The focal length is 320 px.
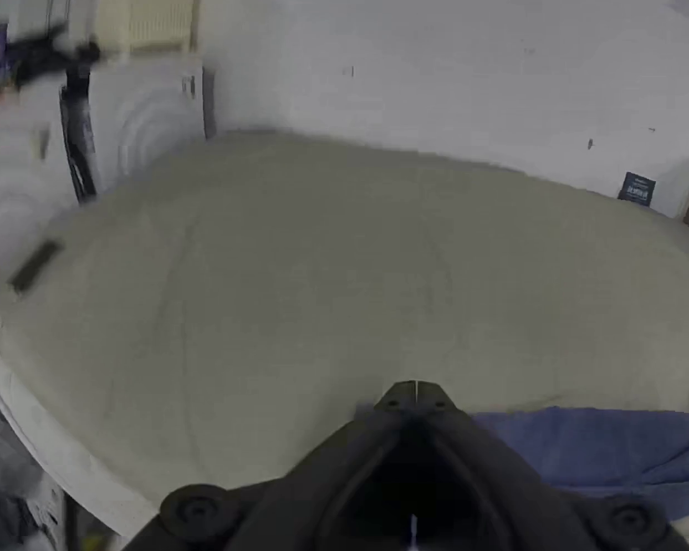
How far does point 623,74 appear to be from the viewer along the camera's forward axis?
0.663m

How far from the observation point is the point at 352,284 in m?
0.432

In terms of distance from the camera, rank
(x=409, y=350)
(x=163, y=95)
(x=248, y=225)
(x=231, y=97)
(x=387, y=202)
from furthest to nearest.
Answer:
(x=231, y=97)
(x=163, y=95)
(x=387, y=202)
(x=248, y=225)
(x=409, y=350)

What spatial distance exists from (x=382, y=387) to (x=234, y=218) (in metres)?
0.412

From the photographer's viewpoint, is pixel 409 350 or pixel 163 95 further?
pixel 163 95

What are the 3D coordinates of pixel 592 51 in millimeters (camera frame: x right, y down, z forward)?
(839, -812, 672)

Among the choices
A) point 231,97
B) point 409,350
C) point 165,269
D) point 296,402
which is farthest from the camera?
point 231,97

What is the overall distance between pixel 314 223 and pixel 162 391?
0.373m

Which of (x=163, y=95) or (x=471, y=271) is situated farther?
(x=163, y=95)

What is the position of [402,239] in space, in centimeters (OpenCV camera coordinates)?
(9.9, -6.2, 53.2)

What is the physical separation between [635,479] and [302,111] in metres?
1.375

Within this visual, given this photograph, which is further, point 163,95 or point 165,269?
point 163,95

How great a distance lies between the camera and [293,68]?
1.052 meters

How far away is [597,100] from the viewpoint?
768 millimetres

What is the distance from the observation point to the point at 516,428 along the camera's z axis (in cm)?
24.9

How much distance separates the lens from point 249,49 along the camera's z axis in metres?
1.044

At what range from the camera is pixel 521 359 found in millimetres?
328

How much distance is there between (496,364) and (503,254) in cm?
26.0

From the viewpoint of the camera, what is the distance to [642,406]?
0.245 meters

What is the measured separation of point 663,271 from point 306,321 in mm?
815

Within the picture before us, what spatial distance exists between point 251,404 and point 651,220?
52.57 inches

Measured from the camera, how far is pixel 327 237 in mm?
525

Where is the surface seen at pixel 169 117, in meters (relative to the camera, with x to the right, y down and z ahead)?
(-0.661, -0.536, 0.945)
